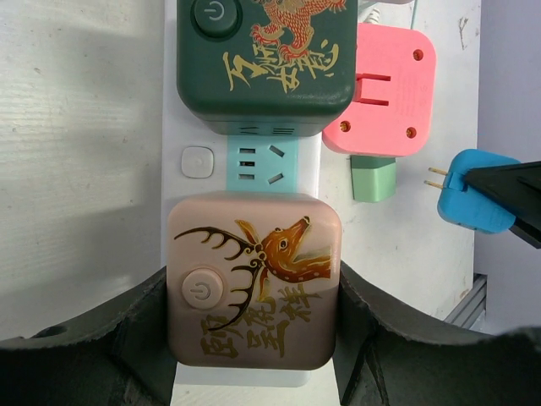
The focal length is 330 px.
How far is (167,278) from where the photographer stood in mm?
99

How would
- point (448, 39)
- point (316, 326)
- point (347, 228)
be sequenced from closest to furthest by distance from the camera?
point (316, 326) < point (347, 228) < point (448, 39)

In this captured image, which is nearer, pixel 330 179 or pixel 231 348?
pixel 231 348

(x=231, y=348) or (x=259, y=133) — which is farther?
(x=259, y=133)

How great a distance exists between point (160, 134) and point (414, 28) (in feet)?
1.107

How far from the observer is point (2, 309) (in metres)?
0.136

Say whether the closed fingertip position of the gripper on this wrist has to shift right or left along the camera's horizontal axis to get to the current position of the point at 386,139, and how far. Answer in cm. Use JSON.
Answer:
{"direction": "right", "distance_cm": 6.5}

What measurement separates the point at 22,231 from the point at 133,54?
0.319ft

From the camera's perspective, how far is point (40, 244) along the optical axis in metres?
0.143

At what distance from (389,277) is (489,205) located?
0.483 ft

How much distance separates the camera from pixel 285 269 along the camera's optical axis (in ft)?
0.329

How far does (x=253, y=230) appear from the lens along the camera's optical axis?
3.91 inches

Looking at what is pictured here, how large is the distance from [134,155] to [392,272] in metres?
0.315

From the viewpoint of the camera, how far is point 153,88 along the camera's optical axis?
172 millimetres

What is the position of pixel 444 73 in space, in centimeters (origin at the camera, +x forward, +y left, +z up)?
(44.3, -22.8, 18.0)

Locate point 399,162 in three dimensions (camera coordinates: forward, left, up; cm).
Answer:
(37.2, -14.0, 4.8)

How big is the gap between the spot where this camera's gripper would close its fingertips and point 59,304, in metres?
0.094

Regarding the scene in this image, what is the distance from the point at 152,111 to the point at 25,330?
117 mm

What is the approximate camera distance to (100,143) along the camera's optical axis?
0.514 feet

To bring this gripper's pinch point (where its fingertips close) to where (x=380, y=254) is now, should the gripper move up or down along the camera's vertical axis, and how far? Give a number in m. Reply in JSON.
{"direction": "down", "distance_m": 0.028}

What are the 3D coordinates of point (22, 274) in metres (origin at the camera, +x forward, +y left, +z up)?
(0.139, 0.109, -0.029)

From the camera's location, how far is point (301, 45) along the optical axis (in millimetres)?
93

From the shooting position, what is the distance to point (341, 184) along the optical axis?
0.975 feet

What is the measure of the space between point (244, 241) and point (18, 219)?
106 mm

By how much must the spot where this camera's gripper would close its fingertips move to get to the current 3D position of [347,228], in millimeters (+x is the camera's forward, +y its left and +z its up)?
(161, -76, 3)

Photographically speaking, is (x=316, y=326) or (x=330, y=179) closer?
(x=316, y=326)

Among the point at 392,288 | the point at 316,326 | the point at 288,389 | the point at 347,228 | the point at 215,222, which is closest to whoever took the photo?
the point at 316,326
